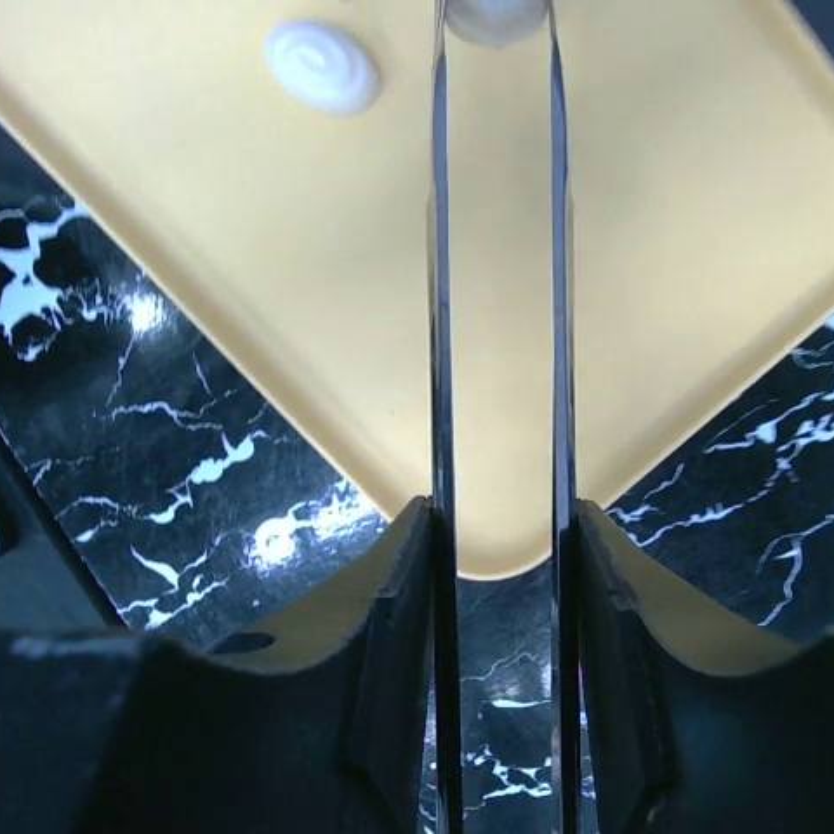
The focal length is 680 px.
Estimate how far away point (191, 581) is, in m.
0.27
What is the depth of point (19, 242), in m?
0.25
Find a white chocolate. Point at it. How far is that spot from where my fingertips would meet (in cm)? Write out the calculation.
Where the fingertips would meet: at (504, 513), depth ≈ 14.9 cm
White chocolate: at (318, 61), depth ≈ 22.4 cm
Ahead = object depth − fingertip depth = 22.4 − 14.9 = 7.5 cm
Right of the fingertips ≈ -6.3 cm
Down from the fingertips ≈ -14.0 cm
Total distance = √(ahead² + right² + down²) = √(7.5² + (-6.3)² + (-14.0)²) = 17.1 cm
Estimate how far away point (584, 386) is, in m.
0.26
